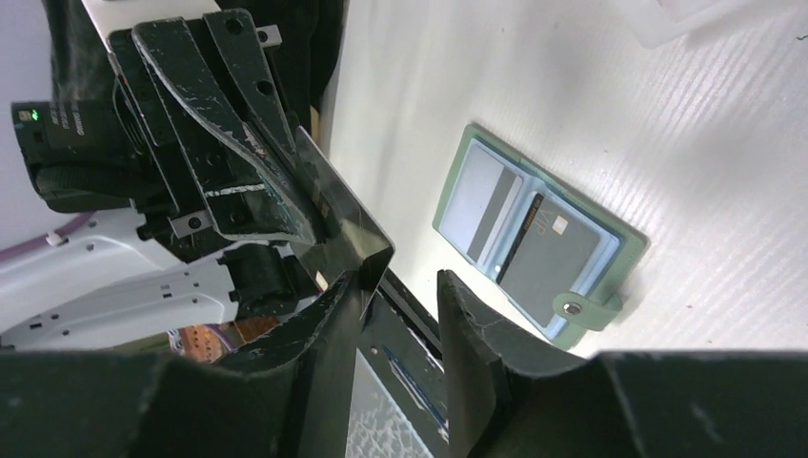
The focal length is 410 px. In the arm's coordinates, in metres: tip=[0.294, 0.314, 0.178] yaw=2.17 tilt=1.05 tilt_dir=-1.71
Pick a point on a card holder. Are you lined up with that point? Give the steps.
Card holder: pixel (551, 247)
Going straight down, the gripper lands at: (620, 213)
Offset right in the image ≈ -0.040 m
Offset up in the image ≈ -0.030 m
Image right, in the arm's axes = (cos(yaw), sin(yaw)) = (cos(2.17), sin(2.17)) = (-0.564, 0.826)
Image up, in the arm's axes = (-sin(yaw), cos(yaw)) = (-0.826, -0.564)
Move = offset right × image right + offset up × image up = -0.040 × (-0.564, 0.826) + (-0.030) × (-0.826, -0.564) = (0.047, -0.016) m
Target = tip + move = (0.294, 0.314) + (0.047, -0.016) = (0.341, 0.298) m
Distance to move = √(0.047² + (-0.016)²) = 0.050 m
Lined up (within 0.02 m)? 0.050 ≥ 0.02, so no
